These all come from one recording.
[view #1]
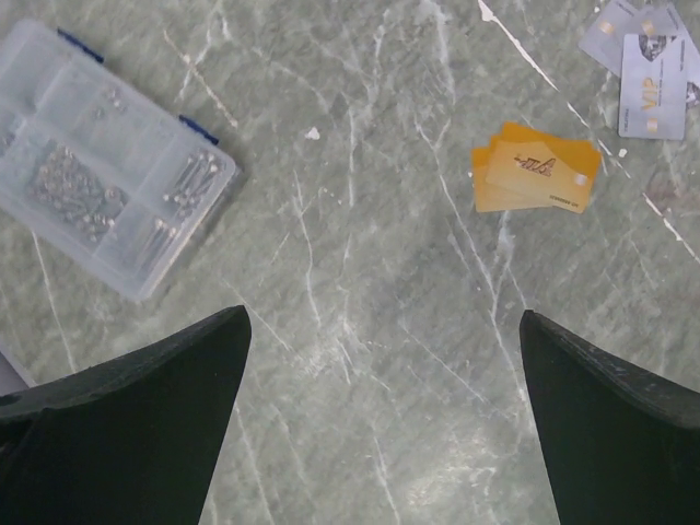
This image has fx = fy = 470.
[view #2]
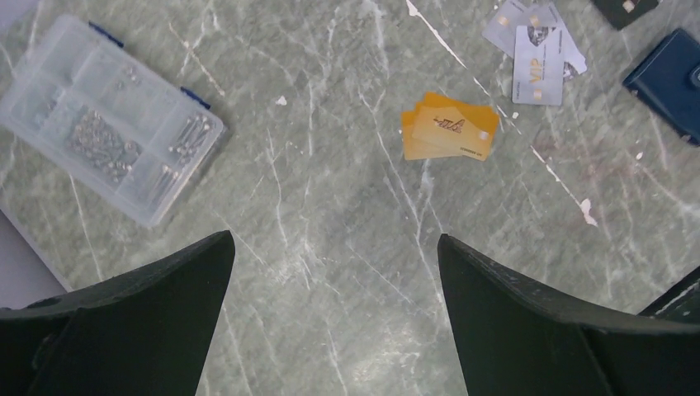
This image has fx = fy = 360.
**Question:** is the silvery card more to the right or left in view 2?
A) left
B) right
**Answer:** B

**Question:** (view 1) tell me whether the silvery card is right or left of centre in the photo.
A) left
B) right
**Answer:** B

